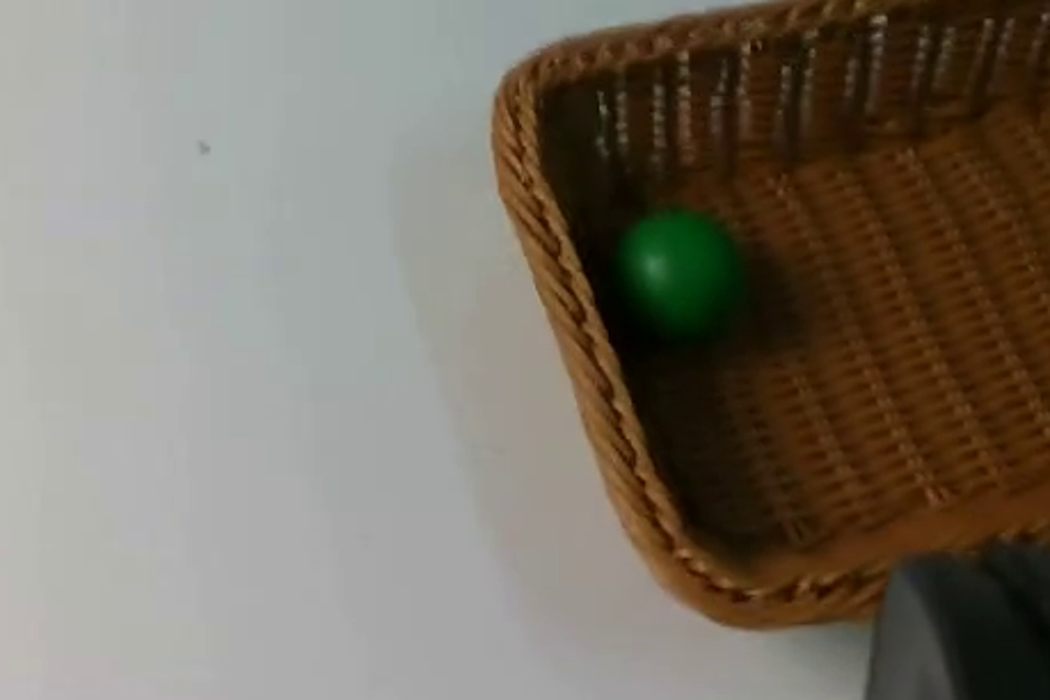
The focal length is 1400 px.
Find the true width of the ball near (x=678, y=271). In millimeters, please. Answer: Approximately 40 mm.
please estimate depth for the basket near (x=552, y=257)
In millimeters, please. Answer: 428 mm.
